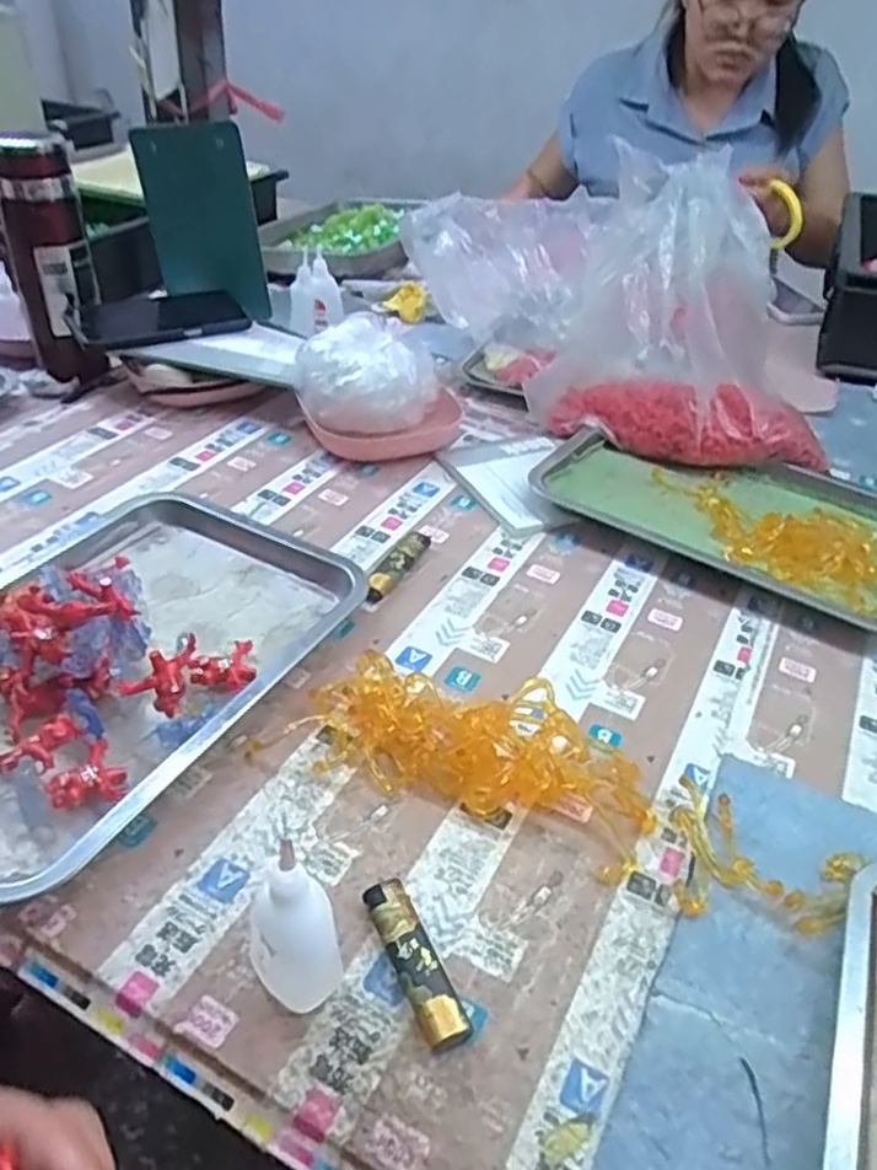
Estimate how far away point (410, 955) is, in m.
0.369
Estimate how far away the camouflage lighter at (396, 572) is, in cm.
60.5
